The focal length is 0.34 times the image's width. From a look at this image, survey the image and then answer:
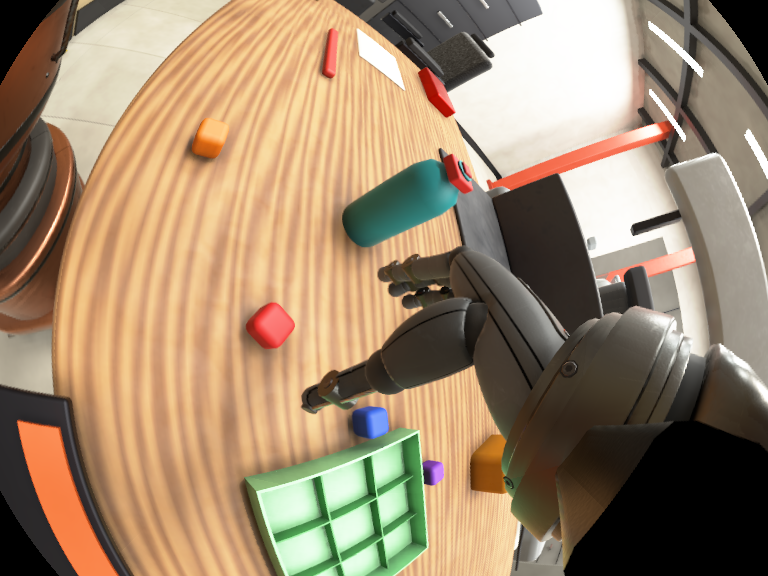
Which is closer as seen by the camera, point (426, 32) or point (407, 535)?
point (407, 535)

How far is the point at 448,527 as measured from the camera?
348 millimetres

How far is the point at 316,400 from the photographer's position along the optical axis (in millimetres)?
112

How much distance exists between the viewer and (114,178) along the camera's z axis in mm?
132

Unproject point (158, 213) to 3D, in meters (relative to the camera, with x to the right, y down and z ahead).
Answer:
(-0.205, -0.068, 0.168)

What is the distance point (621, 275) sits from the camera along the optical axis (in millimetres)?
2997

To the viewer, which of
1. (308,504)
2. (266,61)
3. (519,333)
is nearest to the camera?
(519,333)

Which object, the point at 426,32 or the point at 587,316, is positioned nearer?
the point at 587,316

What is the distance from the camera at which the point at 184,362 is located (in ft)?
0.546

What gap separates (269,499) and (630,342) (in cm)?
28.4

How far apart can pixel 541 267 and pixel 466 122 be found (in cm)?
434.2

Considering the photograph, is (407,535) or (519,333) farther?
(407,535)

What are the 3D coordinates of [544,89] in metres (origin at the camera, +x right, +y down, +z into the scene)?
(2.706, -3.347, 2.914)

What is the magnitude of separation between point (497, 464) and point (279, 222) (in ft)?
1.850

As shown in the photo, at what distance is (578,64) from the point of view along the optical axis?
2.211 m

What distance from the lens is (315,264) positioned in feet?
0.967

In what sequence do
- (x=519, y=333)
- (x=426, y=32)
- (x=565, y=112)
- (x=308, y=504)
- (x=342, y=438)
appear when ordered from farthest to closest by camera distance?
1. (x=565, y=112)
2. (x=426, y=32)
3. (x=342, y=438)
4. (x=308, y=504)
5. (x=519, y=333)

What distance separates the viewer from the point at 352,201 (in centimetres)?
36.8

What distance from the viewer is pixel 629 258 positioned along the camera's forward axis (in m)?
3.425

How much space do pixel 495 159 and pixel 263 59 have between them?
5891 mm

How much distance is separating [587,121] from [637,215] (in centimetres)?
213.8

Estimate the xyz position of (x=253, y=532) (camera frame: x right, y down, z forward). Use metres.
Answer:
(-0.125, 0.235, 0.149)

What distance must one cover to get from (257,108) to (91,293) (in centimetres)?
29.9
